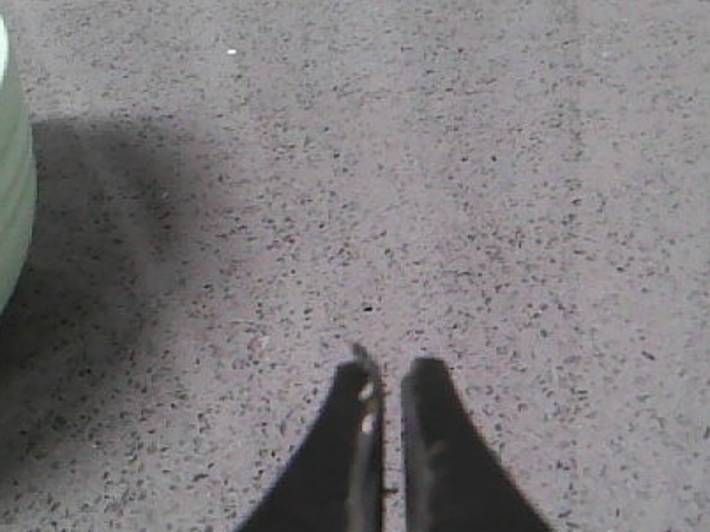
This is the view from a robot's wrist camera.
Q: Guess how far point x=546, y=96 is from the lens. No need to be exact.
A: 35 cm.
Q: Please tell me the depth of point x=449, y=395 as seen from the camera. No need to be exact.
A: 10 cm.
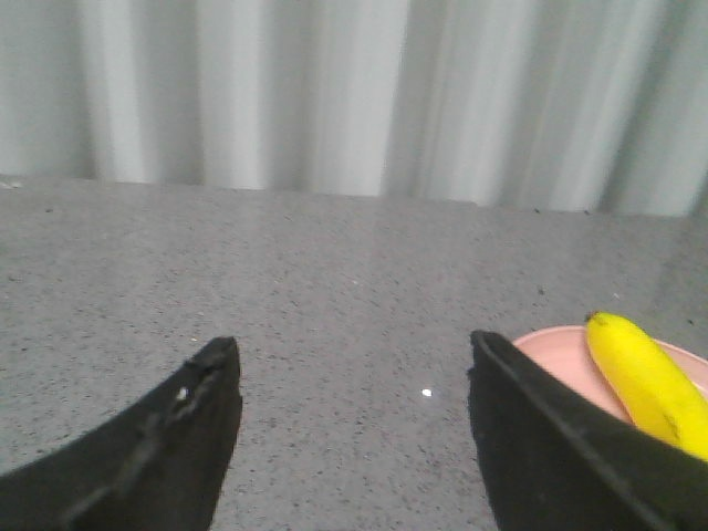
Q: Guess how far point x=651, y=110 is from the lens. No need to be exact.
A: 65 cm.
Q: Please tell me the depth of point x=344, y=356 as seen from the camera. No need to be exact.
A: 42 cm.
